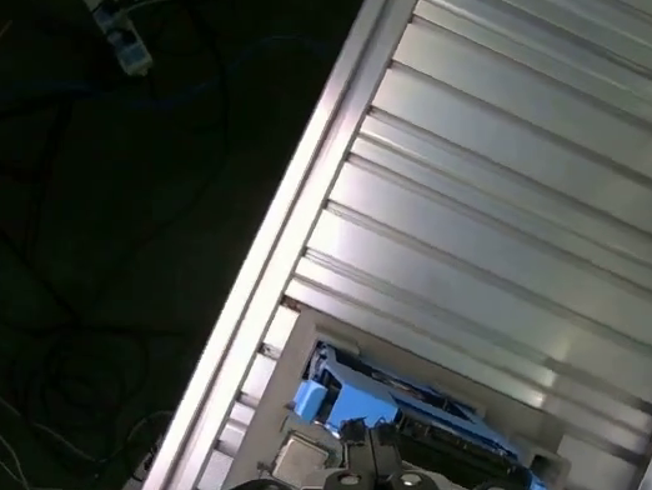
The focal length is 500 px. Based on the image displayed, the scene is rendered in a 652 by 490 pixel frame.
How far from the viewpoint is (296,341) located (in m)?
0.358

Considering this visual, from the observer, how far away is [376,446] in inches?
5.36

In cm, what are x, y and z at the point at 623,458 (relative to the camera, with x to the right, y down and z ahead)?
(22.6, 16.2, 36.2)

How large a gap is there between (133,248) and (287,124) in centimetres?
46.5

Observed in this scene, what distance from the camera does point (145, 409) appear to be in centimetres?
114.3

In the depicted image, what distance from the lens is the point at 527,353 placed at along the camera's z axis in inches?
14.45

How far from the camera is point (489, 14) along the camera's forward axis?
38.5 cm

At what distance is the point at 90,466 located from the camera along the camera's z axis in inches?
44.92

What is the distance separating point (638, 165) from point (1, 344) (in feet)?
4.237

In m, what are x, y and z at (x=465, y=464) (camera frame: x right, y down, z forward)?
(0.062, 0.097, 0.213)

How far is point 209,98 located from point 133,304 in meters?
0.517

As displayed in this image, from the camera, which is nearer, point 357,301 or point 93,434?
point 357,301

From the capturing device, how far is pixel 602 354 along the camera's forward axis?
1.206ft

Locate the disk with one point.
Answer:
(396, 406)

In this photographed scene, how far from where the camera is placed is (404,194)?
0.374m

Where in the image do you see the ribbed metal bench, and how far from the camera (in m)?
[531, 210], 0.375 m

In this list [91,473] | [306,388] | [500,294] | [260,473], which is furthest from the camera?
[91,473]

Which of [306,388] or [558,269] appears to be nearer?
[306,388]

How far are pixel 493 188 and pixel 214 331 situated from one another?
0.237 metres
